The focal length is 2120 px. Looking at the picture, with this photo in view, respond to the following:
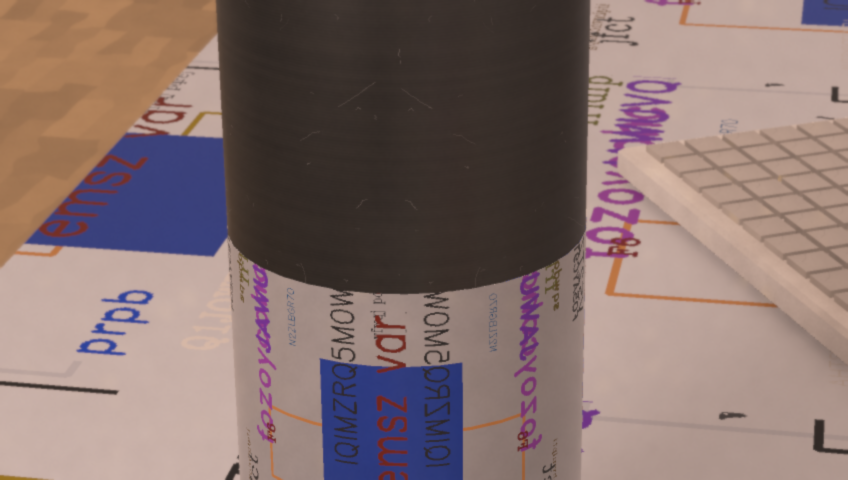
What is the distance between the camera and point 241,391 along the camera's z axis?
0.521m

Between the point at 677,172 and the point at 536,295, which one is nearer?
the point at 536,295

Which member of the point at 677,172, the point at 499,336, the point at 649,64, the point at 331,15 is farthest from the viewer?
the point at 649,64

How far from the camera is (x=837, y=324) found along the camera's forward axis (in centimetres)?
79.0

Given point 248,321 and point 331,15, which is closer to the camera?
point 331,15

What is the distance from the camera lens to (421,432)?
1.621 feet

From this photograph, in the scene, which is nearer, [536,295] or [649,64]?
[536,295]

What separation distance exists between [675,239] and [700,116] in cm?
15.5

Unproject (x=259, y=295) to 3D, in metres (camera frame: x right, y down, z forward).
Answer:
(-0.039, 0.013, 0.498)

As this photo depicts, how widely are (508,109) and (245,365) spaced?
9.7 cm

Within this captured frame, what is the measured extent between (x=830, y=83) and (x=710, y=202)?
8.33 inches

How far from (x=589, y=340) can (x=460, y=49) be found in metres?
0.364

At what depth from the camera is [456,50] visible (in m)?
0.459

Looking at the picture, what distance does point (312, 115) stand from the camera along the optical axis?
0.468 meters

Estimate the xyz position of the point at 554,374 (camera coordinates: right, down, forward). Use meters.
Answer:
(0.031, 0.032, 0.508)

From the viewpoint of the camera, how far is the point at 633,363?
31.18 inches

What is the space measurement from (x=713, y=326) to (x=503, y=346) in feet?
1.121

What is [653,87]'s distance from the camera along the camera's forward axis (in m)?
1.079

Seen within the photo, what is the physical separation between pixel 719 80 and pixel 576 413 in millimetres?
588

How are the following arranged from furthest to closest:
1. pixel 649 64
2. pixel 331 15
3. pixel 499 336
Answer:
1. pixel 649 64
2. pixel 499 336
3. pixel 331 15

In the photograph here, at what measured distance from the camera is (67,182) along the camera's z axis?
2716 millimetres

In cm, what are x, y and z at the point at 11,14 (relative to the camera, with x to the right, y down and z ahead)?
(-66.0, -36.1, 339.0)

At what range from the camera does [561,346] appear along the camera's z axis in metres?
0.507
